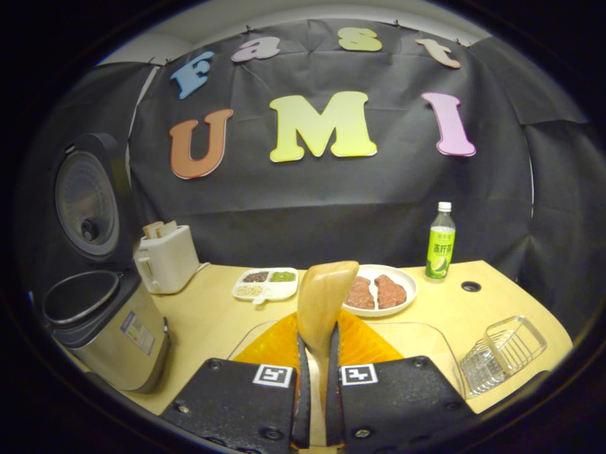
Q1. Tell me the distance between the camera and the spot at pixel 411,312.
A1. Around 32.3cm.

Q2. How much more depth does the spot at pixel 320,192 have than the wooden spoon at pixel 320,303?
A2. Around 55.1cm.

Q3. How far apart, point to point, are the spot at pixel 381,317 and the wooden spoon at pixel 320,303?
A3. Around 30.9cm.

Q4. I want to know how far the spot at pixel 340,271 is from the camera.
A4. Around 10.0cm.

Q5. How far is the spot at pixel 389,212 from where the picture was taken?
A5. Around 62.1cm.

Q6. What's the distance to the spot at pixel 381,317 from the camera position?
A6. Around 33.0cm.

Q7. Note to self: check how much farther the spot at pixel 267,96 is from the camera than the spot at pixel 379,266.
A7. Around 10.7cm.

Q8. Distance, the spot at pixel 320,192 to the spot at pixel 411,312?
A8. Around 47.9cm.

